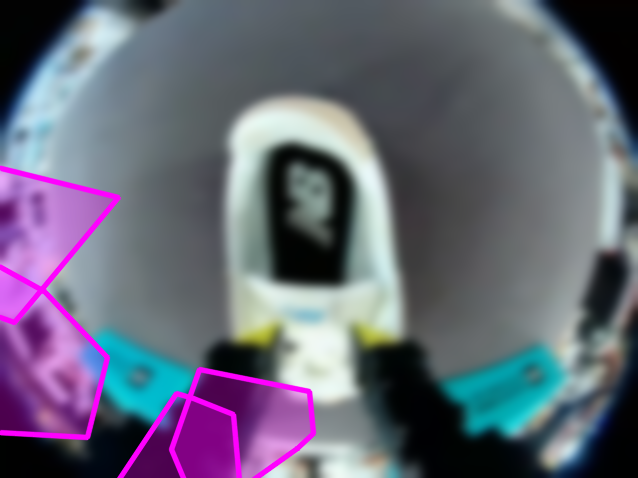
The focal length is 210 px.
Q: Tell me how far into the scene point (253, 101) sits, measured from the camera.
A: 15.5 cm
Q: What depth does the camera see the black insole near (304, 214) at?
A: 14.4 cm
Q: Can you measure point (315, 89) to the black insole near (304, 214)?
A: 11.5 cm
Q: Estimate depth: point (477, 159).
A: 15.3 cm
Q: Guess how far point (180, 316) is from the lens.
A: 24.5 cm
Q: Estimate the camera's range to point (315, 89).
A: 14.9 cm
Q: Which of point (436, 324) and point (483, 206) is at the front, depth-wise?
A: point (483, 206)
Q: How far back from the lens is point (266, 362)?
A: 8.1 cm
